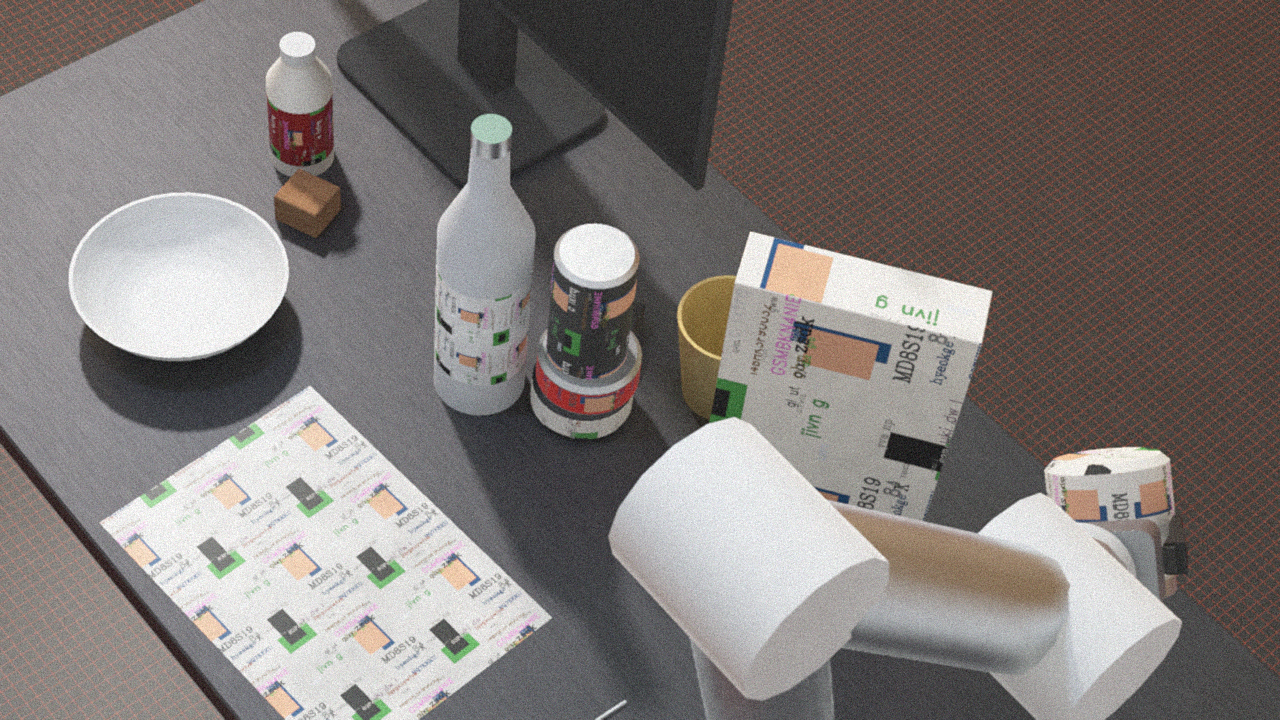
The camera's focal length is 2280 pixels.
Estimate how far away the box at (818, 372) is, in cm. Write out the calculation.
True size: about 17.8 cm
Endpoints: (723, 349), (960, 408)
Size in the image = sqrt((960 - 723)^2 + (408 - 349)^2) = 244 px
Distance from the camera = focal length * true size / size in the image = 2280 * 17.8 / 244 = 166.3 cm
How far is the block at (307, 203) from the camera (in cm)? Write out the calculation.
True size: about 5.2 cm
Endpoints: (279, 190), (334, 216)
Size in the image = sqrt((334 - 279)^2 + (216 - 190)^2) = 61 px
Distance from the camera = focal length * true size / size in the image = 2280 * 5.2 / 61 = 194.4 cm
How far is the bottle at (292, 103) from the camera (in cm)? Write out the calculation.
True size: about 5.7 cm
Endpoints: (267, 105), (332, 102)
Size in the image = sqrt((332 - 267)^2 + (105 - 102)^2) = 65 px
Distance from the camera = focal length * true size / size in the image = 2280 * 5.7 / 65 = 199.9 cm
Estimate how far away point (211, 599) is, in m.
1.76
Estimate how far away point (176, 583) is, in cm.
176.3
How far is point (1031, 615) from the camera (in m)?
1.26
